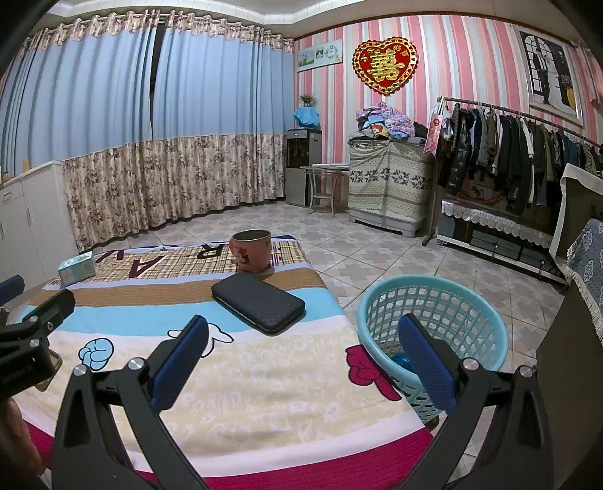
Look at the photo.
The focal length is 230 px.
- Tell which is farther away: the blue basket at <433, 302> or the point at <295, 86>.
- It would be the point at <295, 86>.
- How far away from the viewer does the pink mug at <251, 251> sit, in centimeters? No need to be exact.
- 43 cm or so.
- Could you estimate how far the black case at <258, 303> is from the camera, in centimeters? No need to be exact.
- Around 34 cm.
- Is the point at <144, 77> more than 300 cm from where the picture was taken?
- Nope
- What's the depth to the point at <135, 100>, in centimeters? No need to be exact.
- 151 cm.
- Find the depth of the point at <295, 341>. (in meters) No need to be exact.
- It's 0.29 m away.
